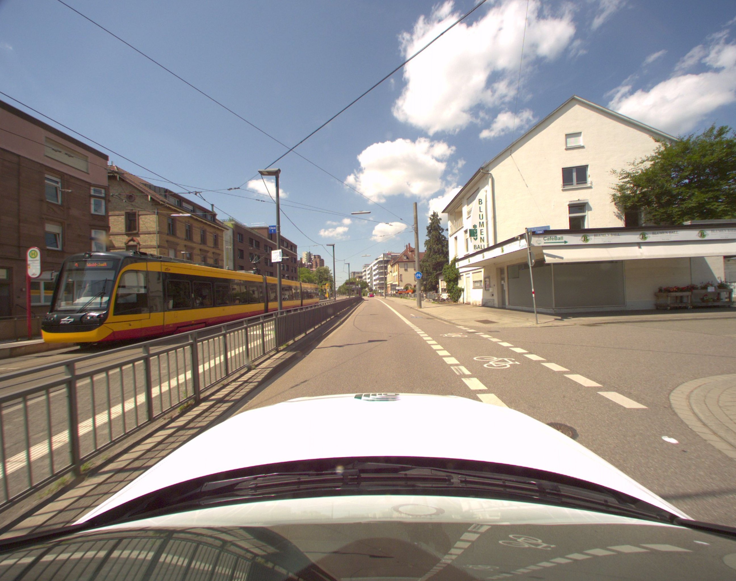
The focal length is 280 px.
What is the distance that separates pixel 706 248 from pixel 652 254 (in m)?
2.22

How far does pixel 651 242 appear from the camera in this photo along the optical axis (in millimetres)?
11163

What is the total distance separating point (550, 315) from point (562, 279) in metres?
1.99

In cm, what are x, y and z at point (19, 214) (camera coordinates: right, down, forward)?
(-2352, -486, 1830)

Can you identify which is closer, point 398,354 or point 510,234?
point 398,354

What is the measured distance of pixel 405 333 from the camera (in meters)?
9.95

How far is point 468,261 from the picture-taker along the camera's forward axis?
1834 centimetres

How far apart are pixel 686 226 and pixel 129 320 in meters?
24.6

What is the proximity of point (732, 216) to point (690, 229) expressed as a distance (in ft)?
295

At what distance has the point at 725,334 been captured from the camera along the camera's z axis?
708 cm

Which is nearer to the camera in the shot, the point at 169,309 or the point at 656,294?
the point at 169,309

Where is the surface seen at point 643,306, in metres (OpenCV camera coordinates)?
(12.99, 0.85, 13.23)

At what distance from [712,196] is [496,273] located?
417 inches

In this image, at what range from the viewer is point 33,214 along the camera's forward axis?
1901 centimetres

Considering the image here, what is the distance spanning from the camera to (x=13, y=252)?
58.9 feet

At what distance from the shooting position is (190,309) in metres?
12.7

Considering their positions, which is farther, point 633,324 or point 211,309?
point 211,309

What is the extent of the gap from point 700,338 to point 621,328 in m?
2.24

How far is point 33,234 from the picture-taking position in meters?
19.0

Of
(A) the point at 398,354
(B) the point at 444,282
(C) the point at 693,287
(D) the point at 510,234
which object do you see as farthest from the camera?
(B) the point at 444,282

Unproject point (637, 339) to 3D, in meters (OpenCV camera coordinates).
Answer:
(6.72, 1.27, 7.02)

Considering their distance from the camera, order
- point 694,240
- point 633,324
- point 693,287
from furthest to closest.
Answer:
point 693,287
point 694,240
point 633,324

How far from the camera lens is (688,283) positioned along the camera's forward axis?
13.3 m
